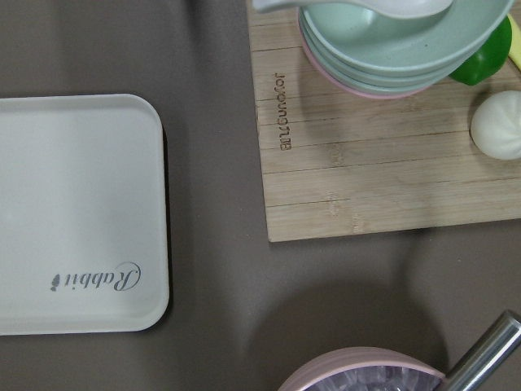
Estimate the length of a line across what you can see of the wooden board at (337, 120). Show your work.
Actual span ≈ 20.2 cm
Edges: (258, 127), (476, 108)
Apparent span = √((476 - 258)² + (127 - 108)²) = 219 px
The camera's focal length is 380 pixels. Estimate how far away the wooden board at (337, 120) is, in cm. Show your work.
Distance from the camera = focal length · actual span / apparent span = 380 · 20.2 / 219 = 35.1 cm
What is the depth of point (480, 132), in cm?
33.1
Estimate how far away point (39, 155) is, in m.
0.36
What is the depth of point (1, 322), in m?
0.37
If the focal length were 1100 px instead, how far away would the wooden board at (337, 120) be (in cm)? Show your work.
Distance from the camera = focal length · actual span / apparent span = 1100 · 20.2 / 219 = 101.5 cm
